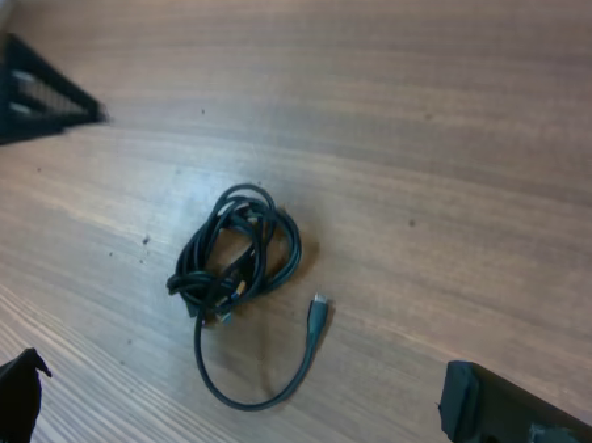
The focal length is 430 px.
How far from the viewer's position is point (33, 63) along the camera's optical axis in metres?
0.258

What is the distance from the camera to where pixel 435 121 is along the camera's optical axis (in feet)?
1.370

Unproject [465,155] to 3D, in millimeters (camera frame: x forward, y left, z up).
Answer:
(395, -148, 59)

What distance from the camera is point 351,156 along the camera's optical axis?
43.1 centimetres

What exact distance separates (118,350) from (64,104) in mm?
259

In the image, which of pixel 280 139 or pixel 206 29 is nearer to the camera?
pixel 280 139

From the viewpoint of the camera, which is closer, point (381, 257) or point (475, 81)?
point (381, 257)

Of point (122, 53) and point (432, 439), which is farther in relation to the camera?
point (122, 53)

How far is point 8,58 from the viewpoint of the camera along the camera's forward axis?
0.799 feet

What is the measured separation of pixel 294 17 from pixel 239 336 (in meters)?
0.392

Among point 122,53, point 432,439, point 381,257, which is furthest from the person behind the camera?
point 122,53

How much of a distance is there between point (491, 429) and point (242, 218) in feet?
1.115

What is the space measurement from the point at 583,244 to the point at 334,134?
0.231 m

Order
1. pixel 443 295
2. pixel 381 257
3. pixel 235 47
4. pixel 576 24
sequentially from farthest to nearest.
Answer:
pixel 235 47
pixel 576 24
pixel 381 257
pixel 443 295

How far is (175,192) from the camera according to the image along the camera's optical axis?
19.12 inches

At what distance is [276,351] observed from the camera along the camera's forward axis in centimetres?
37.5

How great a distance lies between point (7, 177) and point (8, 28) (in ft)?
1.331

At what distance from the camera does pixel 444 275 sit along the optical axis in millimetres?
359

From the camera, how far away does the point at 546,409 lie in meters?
0.075

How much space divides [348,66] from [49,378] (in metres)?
0.478

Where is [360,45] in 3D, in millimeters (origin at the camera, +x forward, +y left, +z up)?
(483, -70, 196)

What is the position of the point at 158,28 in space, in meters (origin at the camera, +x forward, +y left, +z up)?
(0.624, 0.208, 0.293)

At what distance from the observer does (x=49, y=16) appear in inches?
29.97
